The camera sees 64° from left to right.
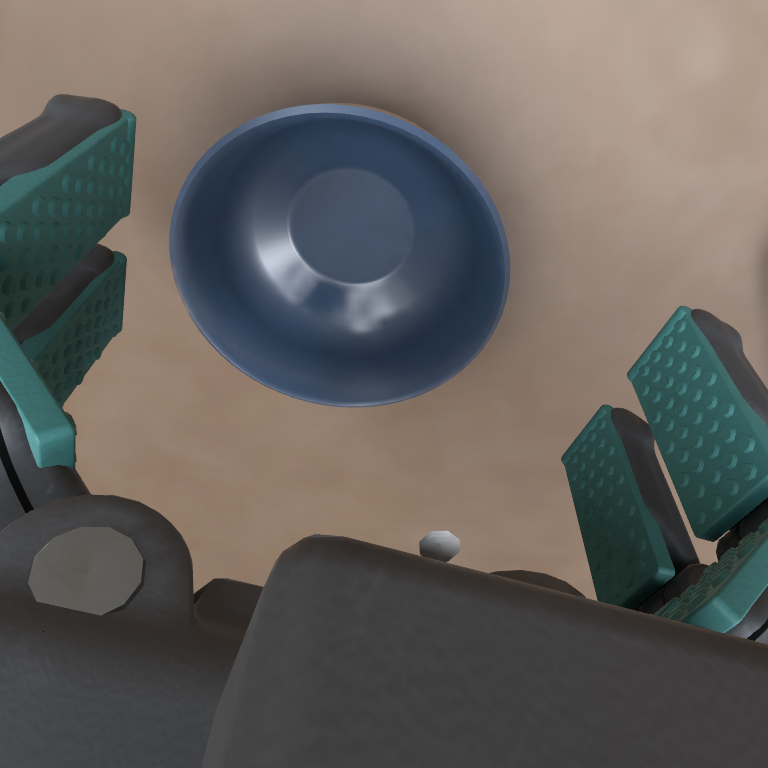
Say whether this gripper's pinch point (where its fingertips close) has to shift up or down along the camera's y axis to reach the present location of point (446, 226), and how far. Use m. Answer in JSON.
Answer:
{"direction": "up", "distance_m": 0.036}

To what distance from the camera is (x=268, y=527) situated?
1.091 ft

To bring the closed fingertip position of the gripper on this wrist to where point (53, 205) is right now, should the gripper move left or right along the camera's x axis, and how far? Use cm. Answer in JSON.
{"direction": "left", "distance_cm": 4.9}

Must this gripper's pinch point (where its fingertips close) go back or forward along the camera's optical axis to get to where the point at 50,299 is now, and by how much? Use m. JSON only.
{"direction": "back", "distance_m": 0.024}

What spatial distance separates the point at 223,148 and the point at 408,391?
9.4cm

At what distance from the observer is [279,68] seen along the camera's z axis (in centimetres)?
18.4

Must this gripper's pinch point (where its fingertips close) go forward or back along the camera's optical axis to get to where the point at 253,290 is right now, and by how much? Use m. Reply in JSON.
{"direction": "forward", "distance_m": 0.079}

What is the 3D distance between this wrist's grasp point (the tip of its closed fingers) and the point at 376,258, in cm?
8.5

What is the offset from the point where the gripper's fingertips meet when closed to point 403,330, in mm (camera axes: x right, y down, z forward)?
(6, -4, 86)

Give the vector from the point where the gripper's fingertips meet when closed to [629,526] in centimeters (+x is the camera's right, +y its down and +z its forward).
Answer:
(4.9, 4.4, -1.2)

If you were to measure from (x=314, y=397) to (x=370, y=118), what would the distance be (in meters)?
0.095

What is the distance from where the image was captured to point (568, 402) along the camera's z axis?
26.1 centimetres

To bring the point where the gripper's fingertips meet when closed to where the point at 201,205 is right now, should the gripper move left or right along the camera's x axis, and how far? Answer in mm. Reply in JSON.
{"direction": "left", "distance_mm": 54}

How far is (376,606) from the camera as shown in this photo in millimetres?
28

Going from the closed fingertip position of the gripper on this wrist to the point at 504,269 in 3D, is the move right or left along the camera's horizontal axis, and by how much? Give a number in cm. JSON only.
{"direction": "right", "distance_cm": 3.3}

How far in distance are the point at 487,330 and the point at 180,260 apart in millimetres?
94

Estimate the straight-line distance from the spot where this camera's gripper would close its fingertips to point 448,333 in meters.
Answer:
0.075

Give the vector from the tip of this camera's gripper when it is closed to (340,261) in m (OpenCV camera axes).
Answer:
(-0.016, -0.028, 0.081)

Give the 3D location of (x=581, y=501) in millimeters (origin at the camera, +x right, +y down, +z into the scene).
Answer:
(46, 27, 144)

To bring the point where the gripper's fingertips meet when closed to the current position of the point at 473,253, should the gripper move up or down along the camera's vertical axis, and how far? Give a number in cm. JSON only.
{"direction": "up", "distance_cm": 2.7}
